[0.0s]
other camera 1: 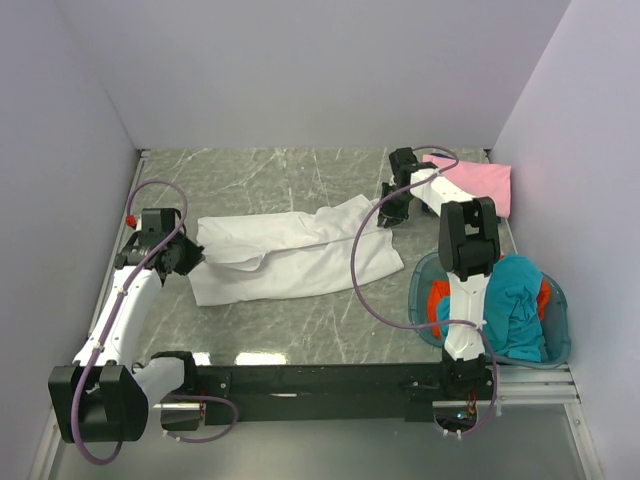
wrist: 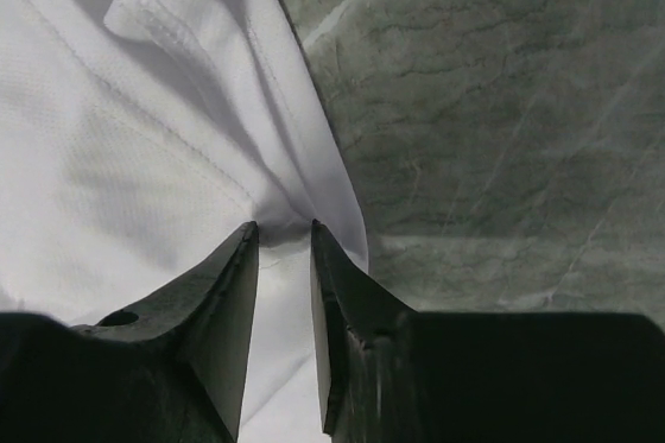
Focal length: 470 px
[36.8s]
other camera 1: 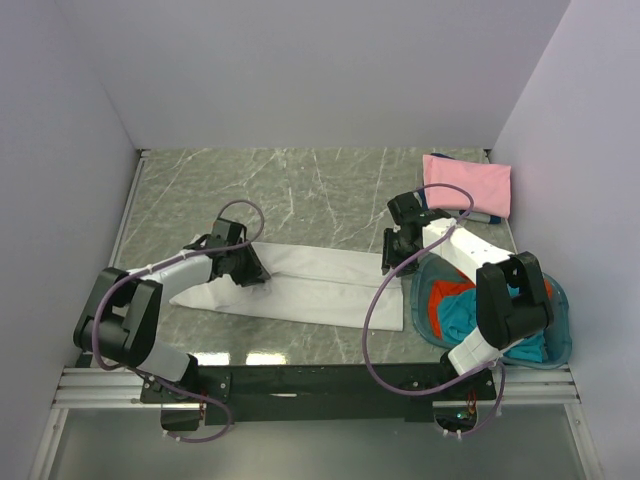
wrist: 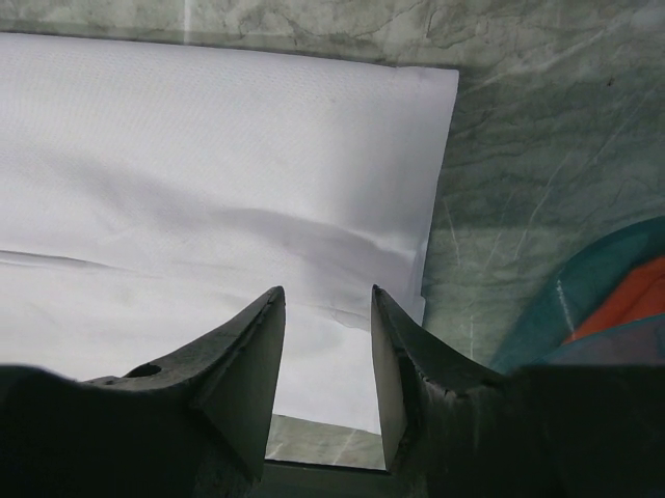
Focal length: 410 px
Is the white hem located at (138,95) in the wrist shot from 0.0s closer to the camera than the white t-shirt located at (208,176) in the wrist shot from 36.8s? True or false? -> true
